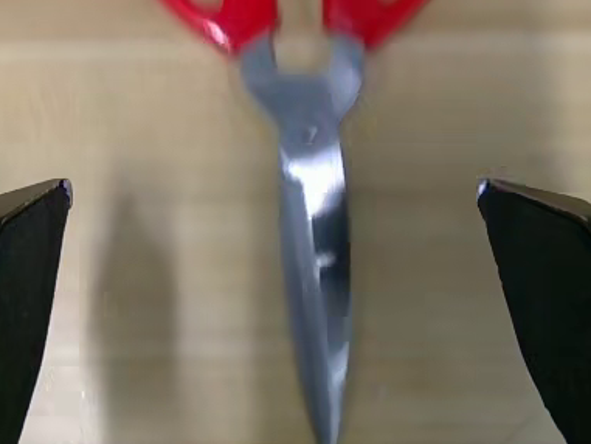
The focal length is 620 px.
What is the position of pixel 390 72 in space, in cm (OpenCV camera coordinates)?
(2.1, -3.3, 13.7)

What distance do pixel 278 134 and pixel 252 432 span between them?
6.2cm

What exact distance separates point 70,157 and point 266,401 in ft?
0.220

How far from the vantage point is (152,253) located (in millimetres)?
131

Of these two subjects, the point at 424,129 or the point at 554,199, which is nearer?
the point at 554,199

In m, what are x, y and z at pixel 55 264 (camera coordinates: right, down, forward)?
(-0.039, 0.007, 0.096)

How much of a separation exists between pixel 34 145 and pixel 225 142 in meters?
0.043

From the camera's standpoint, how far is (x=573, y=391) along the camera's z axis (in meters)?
0.084

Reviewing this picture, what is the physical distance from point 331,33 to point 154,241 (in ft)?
0.197

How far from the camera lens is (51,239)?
9.5cm

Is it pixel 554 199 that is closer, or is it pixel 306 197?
pixel 554 199

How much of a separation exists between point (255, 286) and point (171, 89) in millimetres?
48

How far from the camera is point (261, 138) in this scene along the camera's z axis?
13.4 cm

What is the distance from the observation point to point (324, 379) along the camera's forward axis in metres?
0.124

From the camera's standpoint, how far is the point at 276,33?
0.135 m

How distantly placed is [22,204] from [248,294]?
0.059m

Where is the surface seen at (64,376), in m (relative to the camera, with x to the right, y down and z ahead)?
(-0.048, 0.033, 0.127)

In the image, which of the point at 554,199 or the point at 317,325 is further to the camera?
the point at 317,325

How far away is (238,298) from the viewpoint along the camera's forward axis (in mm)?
131

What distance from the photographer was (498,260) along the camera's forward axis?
0.105 metres

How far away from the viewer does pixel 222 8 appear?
5.20 inches
